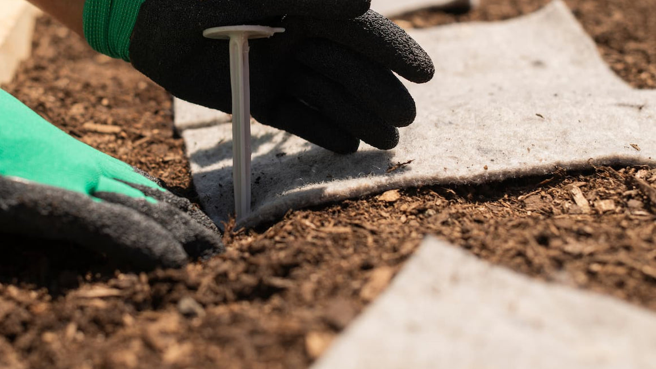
### What is the Euclidean distance between the white plastic peg @ x=241, y=107 and the green gardening glove @ x=285, y=66, in mm? Just the number.
58

### So how far away from us is the white plastic peg in this picture, in mm? Just the number.
664

